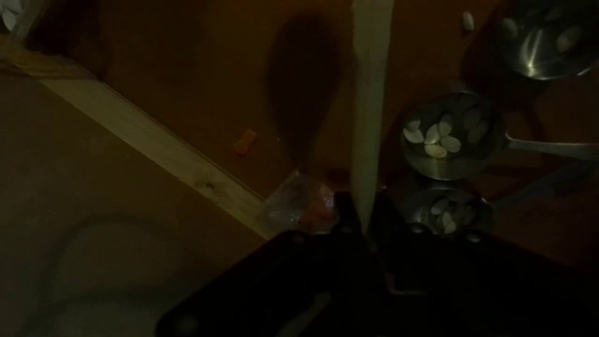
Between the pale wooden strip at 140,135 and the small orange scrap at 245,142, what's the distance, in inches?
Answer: About 3.7in
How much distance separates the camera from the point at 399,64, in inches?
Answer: About 10.1in
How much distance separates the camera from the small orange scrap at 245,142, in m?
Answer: About 0.327m
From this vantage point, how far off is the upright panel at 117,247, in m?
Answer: About 0.227m
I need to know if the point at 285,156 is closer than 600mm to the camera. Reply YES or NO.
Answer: YES
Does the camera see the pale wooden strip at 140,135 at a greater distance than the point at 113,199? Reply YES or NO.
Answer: YES
